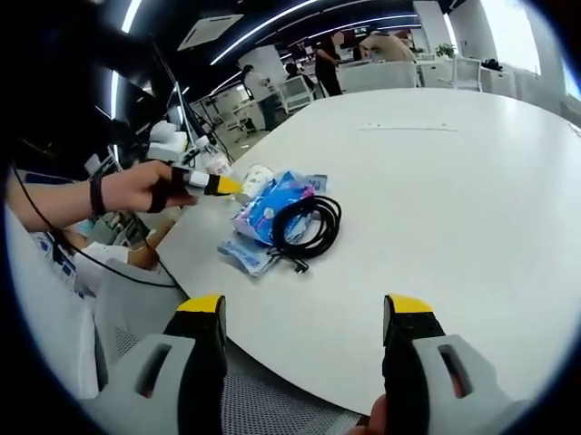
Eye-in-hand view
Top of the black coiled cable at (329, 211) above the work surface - 2.6 centimeters
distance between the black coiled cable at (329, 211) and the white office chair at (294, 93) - 306.5 centimeters
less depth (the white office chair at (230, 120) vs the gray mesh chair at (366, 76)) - the gray mesh chair
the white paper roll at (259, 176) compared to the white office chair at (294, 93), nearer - the white paper roll
